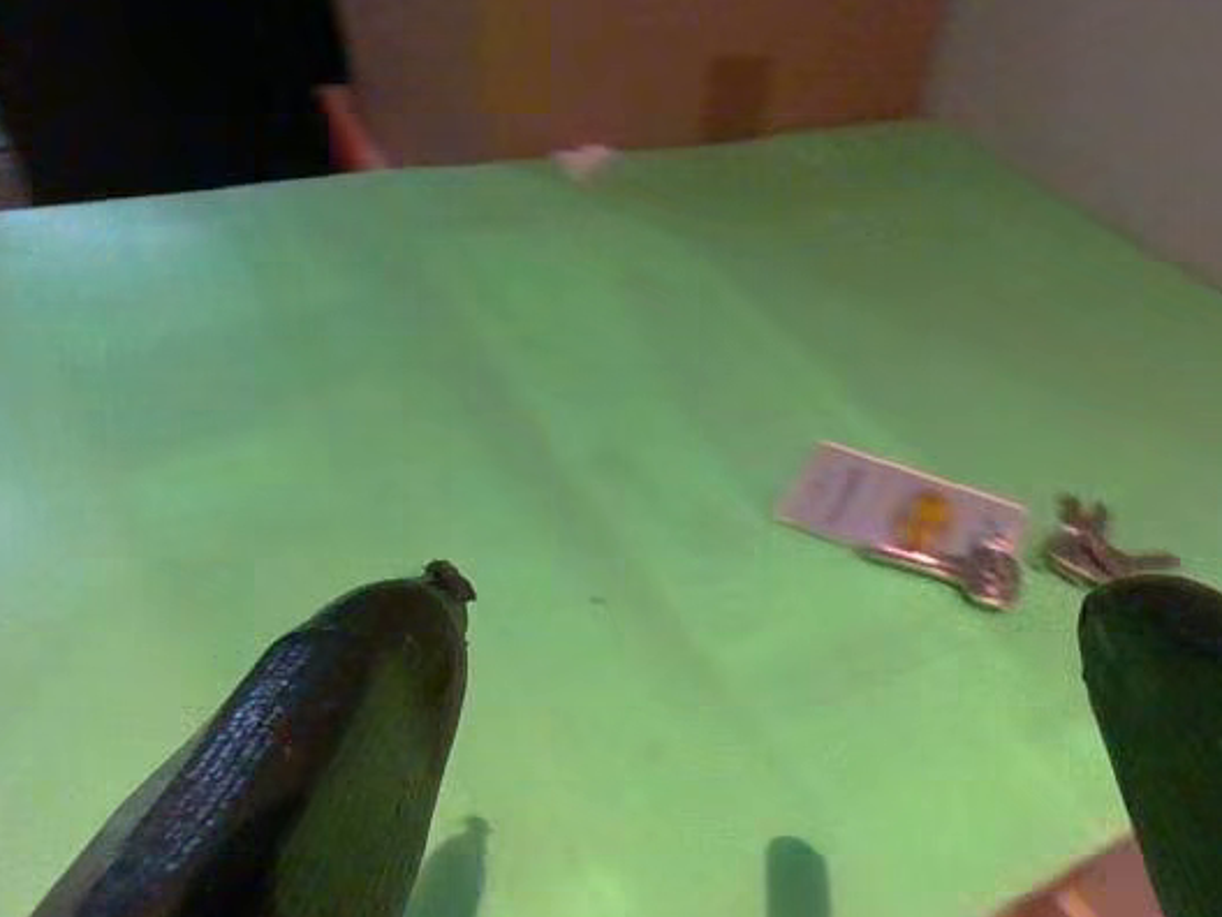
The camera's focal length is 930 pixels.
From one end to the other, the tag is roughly 9.0 cm.
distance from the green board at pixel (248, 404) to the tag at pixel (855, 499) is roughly 24.9 cm
